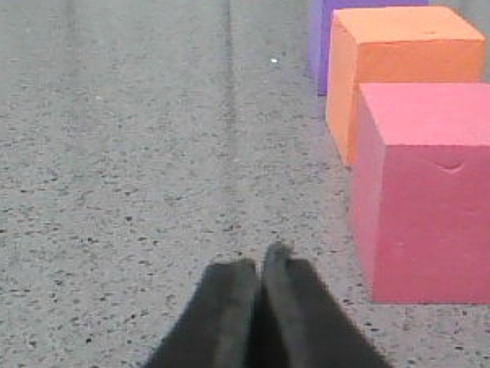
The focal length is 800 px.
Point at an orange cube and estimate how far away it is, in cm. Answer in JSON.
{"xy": [380, 43], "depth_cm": 35.3}
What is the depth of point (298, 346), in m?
0.091
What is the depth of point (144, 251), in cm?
30.5
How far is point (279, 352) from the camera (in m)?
0.097
